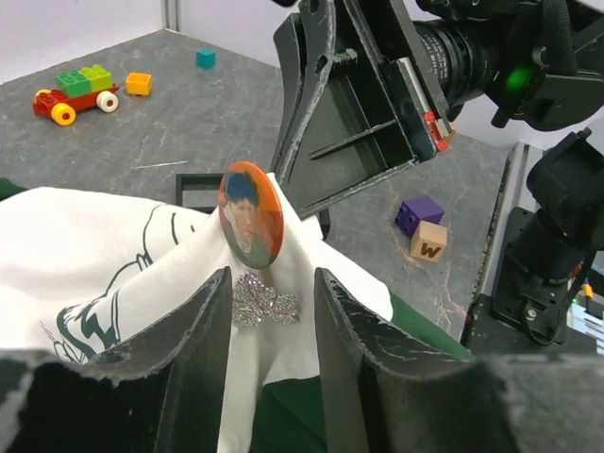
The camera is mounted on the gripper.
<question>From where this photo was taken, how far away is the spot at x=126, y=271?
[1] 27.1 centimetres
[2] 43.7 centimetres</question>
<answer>[1] 27.1 centimetres</answer>
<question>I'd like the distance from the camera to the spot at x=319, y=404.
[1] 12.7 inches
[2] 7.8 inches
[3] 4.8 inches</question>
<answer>[2] 7.8 inches</answer>
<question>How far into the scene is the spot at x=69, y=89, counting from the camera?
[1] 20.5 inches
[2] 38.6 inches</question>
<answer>[1] 20.5 inches</answer>
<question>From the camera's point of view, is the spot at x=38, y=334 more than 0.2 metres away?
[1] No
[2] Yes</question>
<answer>[2] Yes</answer>
